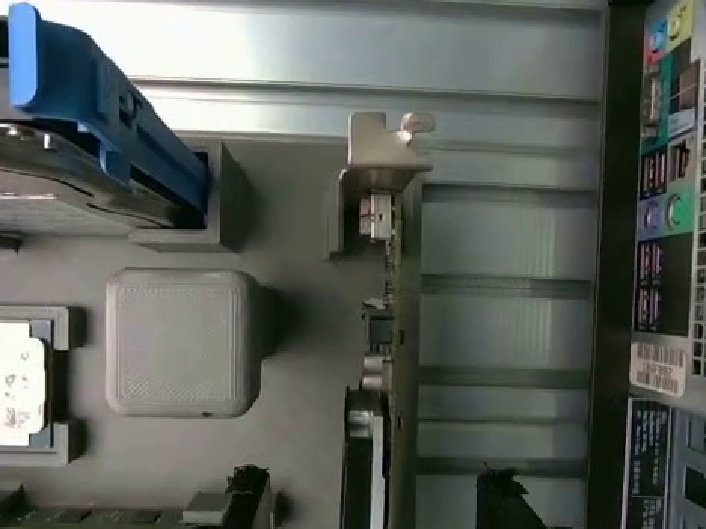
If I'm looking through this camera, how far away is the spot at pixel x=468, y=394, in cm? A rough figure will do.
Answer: 26
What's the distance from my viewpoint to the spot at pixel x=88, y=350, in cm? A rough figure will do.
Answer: 25
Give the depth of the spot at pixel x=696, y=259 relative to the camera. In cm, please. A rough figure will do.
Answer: 21
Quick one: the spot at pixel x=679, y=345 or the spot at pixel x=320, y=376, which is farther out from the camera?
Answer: spot at pixel x=320, y=376
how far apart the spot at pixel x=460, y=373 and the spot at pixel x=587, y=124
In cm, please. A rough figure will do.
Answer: 12
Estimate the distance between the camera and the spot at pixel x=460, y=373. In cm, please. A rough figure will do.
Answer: 26
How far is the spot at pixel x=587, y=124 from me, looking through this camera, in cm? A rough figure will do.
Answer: 26
